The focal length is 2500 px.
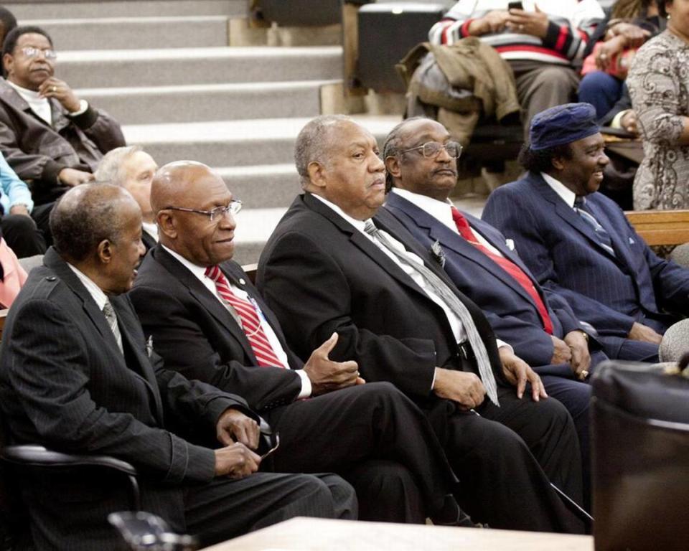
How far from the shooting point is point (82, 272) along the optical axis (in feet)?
18.0

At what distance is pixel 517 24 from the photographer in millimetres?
12070

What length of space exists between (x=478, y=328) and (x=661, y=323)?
1.50 m

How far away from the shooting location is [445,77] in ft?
38.1

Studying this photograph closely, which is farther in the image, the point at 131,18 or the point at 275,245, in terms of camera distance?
the point at 131,18

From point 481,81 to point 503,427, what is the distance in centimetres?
541

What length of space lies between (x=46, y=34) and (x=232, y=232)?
4.88 m

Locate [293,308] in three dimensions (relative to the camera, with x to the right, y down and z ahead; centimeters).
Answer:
(-13, 9, 649)

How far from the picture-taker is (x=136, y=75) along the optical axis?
1361 cm

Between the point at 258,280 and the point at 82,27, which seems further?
the point at 82,27

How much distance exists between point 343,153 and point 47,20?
25.8 feet

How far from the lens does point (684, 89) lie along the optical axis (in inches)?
373

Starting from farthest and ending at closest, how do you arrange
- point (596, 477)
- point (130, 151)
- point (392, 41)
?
point (392, 41)
point (130, 151)
point (596, 477)

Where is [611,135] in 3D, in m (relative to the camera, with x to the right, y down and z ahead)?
(1.16, -0.61, 10.84)

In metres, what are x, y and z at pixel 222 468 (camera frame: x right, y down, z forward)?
(-0.27, 0.42, 5.46)

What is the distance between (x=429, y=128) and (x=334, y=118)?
0.61 metres

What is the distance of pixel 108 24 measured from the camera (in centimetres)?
1441

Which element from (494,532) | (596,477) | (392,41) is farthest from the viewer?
(392,41)

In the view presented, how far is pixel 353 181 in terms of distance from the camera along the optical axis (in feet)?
22.4

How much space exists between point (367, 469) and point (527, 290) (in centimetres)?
168

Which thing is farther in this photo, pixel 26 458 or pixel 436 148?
pixel 436 148

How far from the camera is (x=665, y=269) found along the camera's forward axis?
335 inches

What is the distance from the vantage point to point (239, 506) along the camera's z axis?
5477 mm
